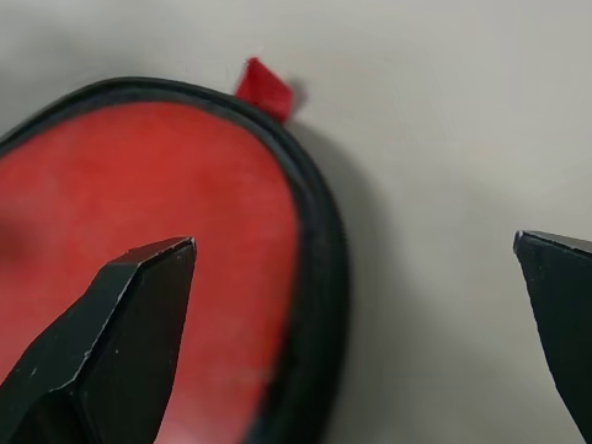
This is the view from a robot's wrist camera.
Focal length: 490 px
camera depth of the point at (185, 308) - 0.096 metres.
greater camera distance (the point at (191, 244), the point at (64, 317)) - The point at (191, 244).
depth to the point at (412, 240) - 0.149 metres.
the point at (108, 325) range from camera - 0.066 metres.
